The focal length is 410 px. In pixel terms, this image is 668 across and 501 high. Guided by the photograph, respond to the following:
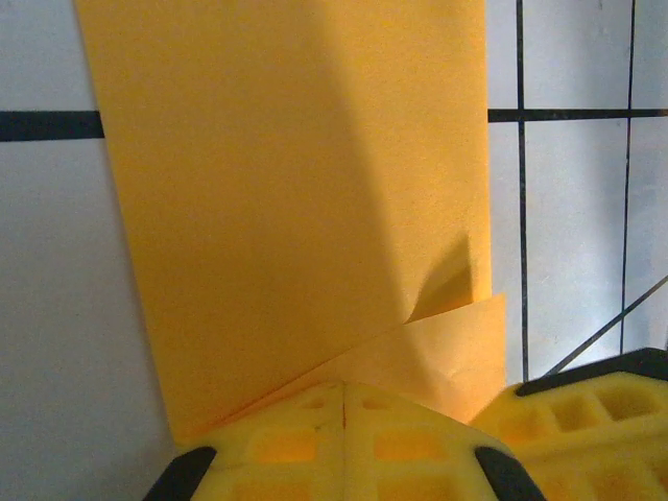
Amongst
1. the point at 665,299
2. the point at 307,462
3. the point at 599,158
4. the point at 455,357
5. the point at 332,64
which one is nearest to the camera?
the point at 307,462

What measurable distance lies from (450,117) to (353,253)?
1.91 inches

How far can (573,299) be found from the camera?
0.172 m

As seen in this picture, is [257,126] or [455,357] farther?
[455,357]

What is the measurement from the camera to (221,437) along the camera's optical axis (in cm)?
6.7

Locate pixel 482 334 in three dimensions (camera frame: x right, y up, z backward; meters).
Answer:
(0.047, -0.026, -0.129)

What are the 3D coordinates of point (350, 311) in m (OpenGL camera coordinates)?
(0.004, -0.014, -0.095)

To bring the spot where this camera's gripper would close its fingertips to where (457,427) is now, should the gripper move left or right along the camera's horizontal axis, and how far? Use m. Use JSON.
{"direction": "right", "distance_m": 0.020}

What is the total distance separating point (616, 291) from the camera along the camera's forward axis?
0.204 metres

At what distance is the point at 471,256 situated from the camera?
4.85 inches

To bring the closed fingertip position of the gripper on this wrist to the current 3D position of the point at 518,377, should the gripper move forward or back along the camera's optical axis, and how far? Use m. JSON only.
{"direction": "forward", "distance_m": 0.055}

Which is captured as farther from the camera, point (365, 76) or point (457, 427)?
point (365, 76)

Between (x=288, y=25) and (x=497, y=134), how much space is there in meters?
0.076

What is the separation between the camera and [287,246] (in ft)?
0.274

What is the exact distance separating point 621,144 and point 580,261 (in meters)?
0.063

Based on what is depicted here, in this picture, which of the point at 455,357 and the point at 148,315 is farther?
the point at 455,357

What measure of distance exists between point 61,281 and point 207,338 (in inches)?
1.00

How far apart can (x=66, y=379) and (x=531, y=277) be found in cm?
14.2

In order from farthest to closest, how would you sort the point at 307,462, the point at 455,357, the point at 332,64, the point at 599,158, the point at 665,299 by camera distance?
the point at 665,299, the point at 599,158, the point at 455,357, the point at 332,64, the point at 307,462

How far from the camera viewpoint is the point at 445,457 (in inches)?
2.44

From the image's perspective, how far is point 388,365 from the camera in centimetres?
10.4

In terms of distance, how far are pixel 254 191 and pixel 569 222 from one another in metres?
0.138

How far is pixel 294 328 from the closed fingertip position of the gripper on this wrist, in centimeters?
2.2

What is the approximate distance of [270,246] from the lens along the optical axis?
0.081 meters

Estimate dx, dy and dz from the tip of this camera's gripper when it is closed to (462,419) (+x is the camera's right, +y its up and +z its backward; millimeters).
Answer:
(39, -17, -32)

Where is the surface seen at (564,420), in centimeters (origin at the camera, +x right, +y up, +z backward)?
(5.6, -4.0, -9.9)

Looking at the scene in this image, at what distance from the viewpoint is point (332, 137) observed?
0.088 metres
